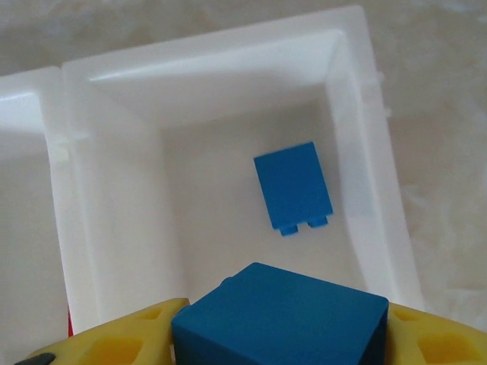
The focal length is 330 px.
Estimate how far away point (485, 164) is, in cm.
19.8
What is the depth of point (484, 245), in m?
0.20
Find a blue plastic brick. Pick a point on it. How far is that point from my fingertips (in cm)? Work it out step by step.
Where the fingertips would meet: at (271, 318), depth ~ 9.3 cm
Blue plastic brick: at (277, 312), depth ~ 7.4 cm
Ahead = object depth - fingertip depth = 7.4 - 9.3 = -1.9 cm
Right of the fingertips ~ 0.1 cm
Down from the fingertips ~ -0.9 cm
Total distance = sqrt(ahead**2 + right**2 + down**2) = sqrt((-1.9)**2 + 0.1**2 + (-0.9)**2) = 2.1 cm
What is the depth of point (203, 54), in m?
0.13
